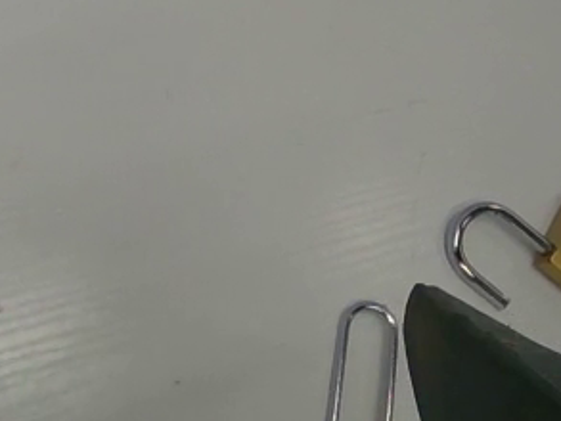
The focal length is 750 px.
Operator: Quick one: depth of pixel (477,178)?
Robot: 349 millimetres
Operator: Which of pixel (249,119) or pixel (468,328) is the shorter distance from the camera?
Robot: Pixel (468,328)
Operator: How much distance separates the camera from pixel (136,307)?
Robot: 275 millimetres
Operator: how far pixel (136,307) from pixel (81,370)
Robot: 31 millimetres
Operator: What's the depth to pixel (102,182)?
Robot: 283 millimetres
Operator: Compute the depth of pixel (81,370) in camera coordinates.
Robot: 261 millimetres
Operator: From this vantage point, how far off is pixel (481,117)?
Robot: 361 millimetres
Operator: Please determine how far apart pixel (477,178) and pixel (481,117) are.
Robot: 31 millimetres
